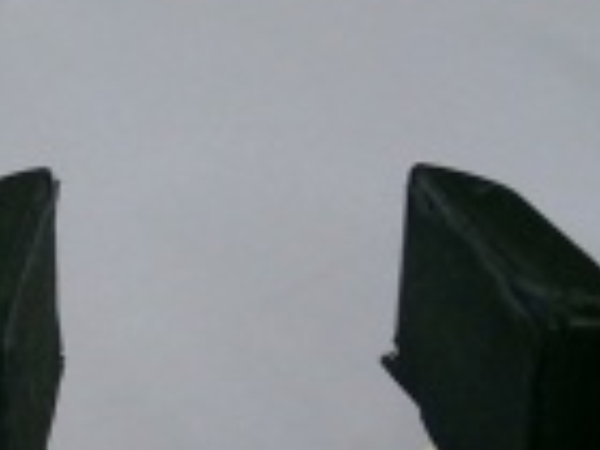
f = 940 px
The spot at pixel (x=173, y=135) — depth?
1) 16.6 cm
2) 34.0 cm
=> 2
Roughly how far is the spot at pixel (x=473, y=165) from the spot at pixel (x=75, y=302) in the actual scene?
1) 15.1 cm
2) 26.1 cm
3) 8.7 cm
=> 1
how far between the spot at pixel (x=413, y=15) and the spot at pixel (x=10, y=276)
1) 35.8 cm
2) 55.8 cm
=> 1
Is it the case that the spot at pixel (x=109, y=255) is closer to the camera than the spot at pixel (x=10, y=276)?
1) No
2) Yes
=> 1
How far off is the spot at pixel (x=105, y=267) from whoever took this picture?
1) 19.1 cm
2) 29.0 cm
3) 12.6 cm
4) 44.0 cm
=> 2
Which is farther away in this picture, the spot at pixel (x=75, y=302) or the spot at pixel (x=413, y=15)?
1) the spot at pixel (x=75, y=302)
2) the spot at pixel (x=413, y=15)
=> 2
